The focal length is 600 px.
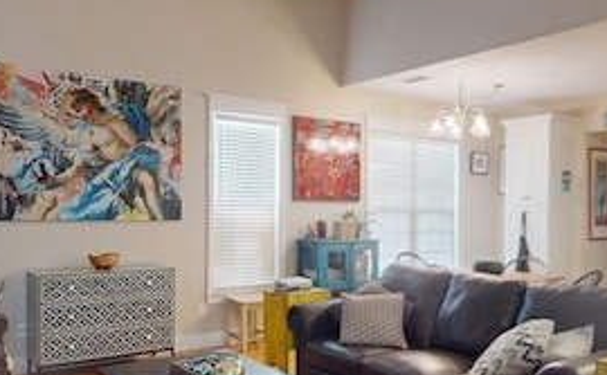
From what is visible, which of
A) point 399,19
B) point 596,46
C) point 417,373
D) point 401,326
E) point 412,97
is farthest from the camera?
point 412,97

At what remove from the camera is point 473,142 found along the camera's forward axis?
7318 millimetres

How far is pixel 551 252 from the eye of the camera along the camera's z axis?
6.34 m

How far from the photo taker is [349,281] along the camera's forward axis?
5793mm

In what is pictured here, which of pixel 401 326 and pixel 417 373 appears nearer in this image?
pixel 417 373

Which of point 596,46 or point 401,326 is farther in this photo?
point 596,46

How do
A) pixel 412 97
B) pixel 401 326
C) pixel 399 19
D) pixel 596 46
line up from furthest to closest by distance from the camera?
pixel 412 97 → pixel 399 19 → pixel 596 46 → pixel 401 326

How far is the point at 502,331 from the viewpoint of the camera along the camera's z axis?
3371 mm

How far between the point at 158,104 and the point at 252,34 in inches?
46.8

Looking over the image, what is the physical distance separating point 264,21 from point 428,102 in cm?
226

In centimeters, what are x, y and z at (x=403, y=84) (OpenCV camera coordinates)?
(101, -103, 607)

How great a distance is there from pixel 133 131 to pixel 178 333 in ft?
5.81

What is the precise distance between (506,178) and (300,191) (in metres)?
2.57

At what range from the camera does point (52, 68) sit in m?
4.58

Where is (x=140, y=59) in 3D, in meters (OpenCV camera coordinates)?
(-1.33, -1.04, 4.96)

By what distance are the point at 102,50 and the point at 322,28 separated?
227 centimetres

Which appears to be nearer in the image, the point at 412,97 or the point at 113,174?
the point at 113,174

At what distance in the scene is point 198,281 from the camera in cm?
528

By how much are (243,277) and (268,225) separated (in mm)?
547

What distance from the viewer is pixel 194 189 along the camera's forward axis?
5.26m

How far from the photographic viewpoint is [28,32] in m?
4.49

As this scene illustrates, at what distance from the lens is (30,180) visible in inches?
176

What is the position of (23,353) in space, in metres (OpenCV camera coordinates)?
(-2.09, 1.25, 4.46)
